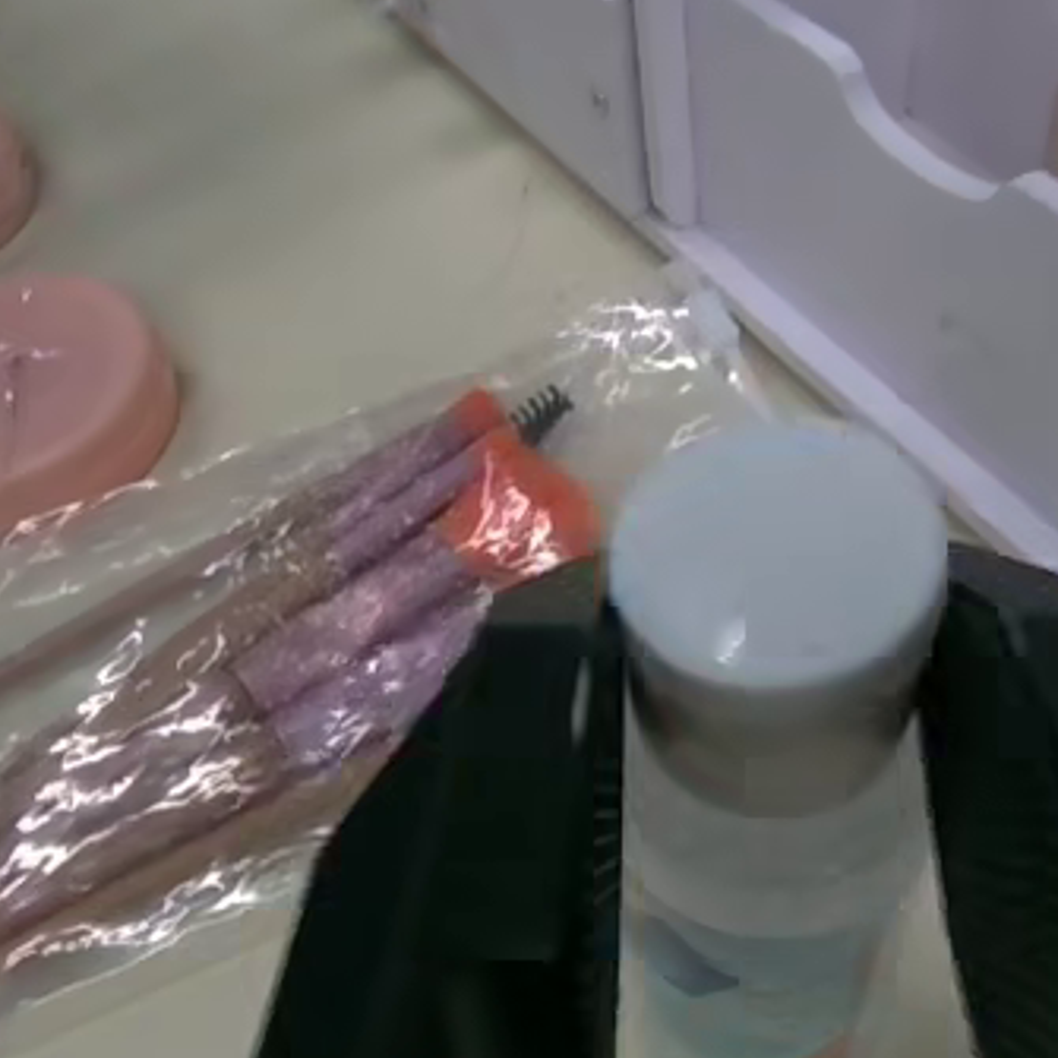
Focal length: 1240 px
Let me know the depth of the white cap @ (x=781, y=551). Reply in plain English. 8.2 cm.
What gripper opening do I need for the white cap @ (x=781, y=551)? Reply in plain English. Just about 2.2 cm.
